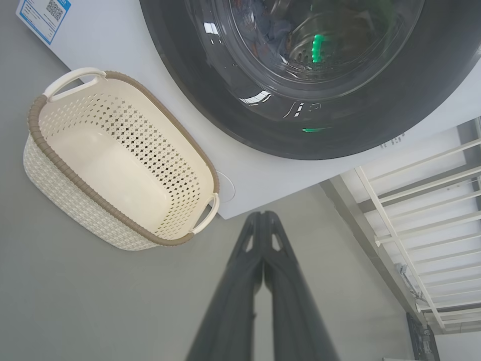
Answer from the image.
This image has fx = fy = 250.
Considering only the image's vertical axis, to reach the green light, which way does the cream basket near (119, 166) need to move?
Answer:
up
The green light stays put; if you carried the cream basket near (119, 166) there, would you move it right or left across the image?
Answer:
right
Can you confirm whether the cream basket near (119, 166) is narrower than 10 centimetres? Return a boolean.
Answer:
false
